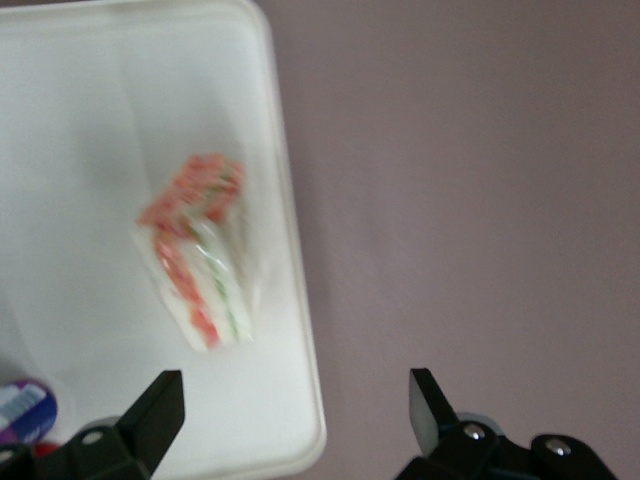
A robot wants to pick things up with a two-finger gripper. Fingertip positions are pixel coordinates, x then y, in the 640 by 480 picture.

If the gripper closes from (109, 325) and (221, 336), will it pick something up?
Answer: No

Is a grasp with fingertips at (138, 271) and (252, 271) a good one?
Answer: Yes

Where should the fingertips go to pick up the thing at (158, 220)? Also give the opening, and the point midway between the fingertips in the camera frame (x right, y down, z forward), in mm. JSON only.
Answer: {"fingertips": [[133, 265], [252, 260]], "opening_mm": 82, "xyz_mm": [-92, 16, 271]}

